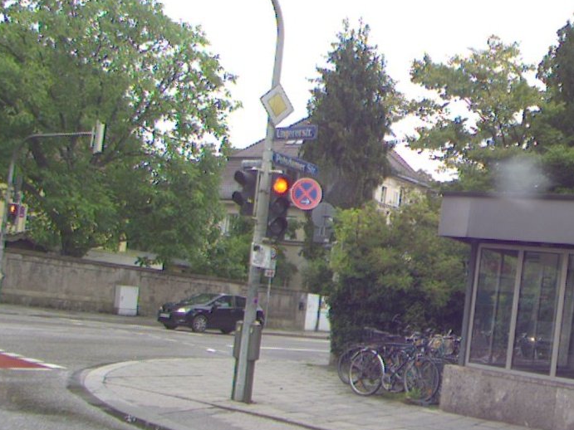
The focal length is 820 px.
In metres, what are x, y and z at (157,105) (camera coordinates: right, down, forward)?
(-4.80, -4.00, 34.57)

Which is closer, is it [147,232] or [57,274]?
[57,274]

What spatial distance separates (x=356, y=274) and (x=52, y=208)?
17.0 metres

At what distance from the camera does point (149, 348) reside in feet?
64.5

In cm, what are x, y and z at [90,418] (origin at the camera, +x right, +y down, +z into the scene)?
(-210, 216, 939)

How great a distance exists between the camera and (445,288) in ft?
54.0

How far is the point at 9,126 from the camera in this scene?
1247 inches

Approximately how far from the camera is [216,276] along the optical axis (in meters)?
37.0

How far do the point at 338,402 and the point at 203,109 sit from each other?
26112mm

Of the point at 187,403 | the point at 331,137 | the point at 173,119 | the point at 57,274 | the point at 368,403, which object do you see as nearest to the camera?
the point at 187,403

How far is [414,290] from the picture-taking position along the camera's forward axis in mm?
17097

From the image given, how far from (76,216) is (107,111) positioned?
382cm

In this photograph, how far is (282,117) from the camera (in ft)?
38.2

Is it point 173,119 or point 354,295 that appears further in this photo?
point 173,119

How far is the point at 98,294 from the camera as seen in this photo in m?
33.0

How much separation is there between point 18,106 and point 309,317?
17728mm

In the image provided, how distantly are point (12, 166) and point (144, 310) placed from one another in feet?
23.9

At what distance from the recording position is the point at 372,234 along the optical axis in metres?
18.4

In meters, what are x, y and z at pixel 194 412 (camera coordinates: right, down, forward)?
(-1.09, 2.29, 10.10)

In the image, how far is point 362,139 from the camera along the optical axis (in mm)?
48872

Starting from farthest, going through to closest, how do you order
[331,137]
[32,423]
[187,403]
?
[331,137], [187,403], [32,423]

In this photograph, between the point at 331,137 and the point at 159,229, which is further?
the point at 331,137

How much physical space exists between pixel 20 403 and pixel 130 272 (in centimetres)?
2422
